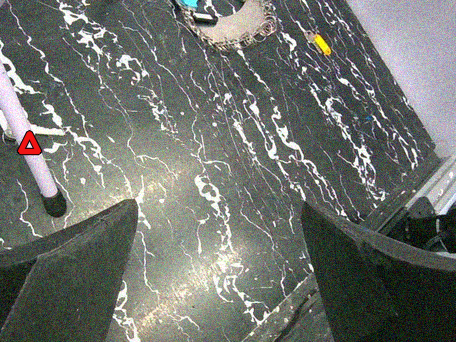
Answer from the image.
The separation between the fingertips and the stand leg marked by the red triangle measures 18.2cm.
